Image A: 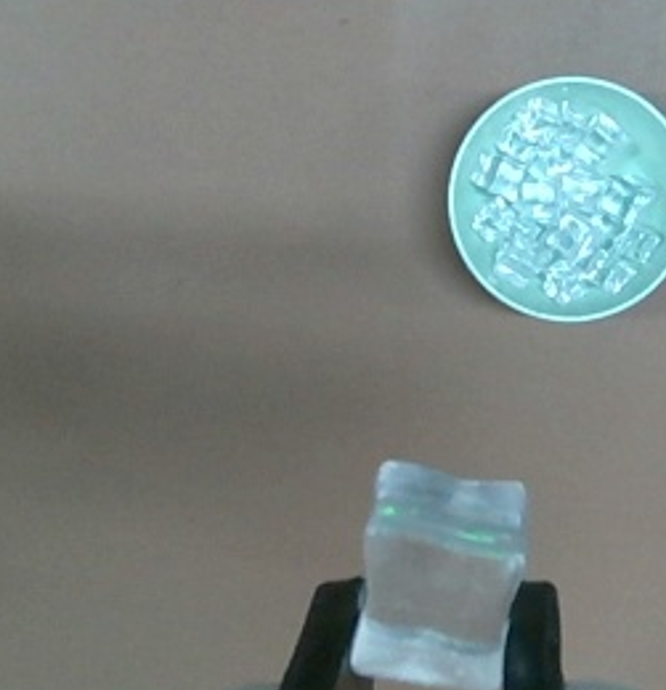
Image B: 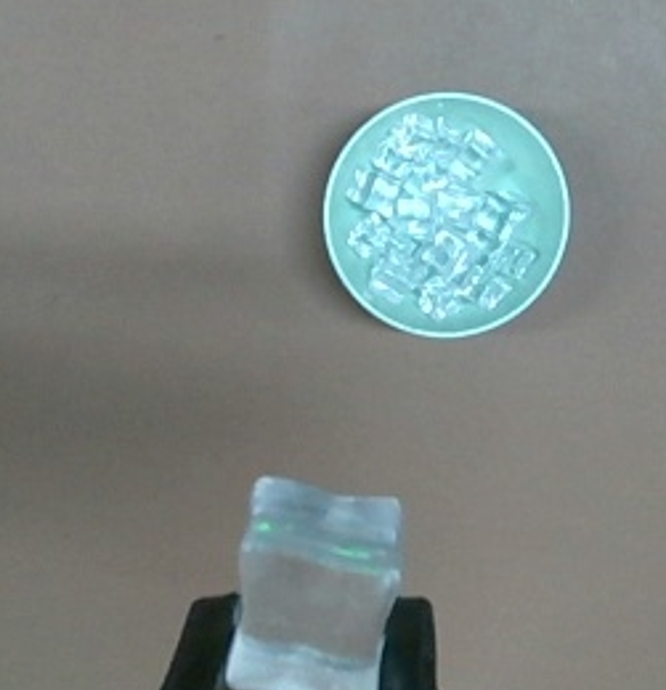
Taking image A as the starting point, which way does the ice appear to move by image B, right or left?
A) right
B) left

B

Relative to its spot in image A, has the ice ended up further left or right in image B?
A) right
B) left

B

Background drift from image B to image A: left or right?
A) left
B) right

B

